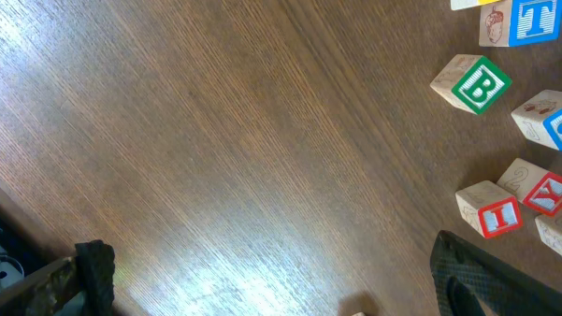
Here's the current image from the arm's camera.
The gap from the gripper tips to the red-lettered block at pixel <531, 183> is around 0.254 metres.
